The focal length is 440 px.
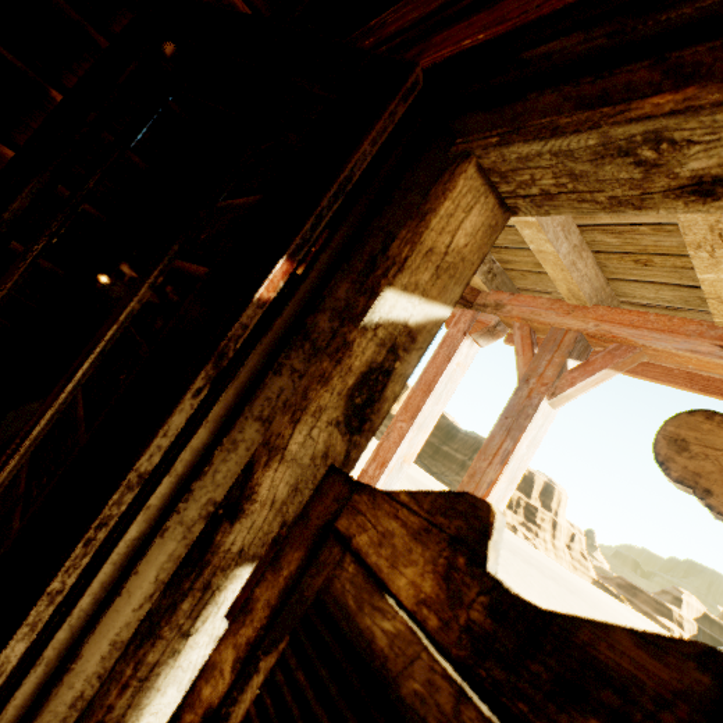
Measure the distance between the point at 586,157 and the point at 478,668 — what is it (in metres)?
0.62

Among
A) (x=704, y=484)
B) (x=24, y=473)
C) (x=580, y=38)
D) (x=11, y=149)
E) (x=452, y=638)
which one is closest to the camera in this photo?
(x=452, y=638)

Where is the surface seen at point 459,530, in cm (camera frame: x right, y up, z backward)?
(11, -18, -49)

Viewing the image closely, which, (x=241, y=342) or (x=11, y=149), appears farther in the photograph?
(x=11, y=149)

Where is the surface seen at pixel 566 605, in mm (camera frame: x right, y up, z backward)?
(10505, -12443, -23586)

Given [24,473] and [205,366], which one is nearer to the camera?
[205,366]

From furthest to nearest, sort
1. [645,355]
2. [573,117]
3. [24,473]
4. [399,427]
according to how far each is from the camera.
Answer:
[399,427]
[645,355]
[24,473]
[573,117]

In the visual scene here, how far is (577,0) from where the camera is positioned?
0.55 metres

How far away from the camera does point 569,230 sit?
81.9 inches

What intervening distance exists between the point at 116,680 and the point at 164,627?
0.10 metres

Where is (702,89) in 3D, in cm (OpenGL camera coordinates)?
(37, 29, -47)

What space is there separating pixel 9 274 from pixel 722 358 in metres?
2.34

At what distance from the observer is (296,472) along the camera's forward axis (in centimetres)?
69

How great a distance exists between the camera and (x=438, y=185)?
0.74m

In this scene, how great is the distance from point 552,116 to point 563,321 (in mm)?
1969

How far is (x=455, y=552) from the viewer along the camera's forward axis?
0.49 metres

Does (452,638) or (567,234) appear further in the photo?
(567,234)

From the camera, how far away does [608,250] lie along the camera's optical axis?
2151 mm

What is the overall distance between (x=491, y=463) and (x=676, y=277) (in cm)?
122

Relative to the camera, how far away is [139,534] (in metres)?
0.66

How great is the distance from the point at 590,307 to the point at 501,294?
587mm

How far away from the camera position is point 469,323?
9.39 ft

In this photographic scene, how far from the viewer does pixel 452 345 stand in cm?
286
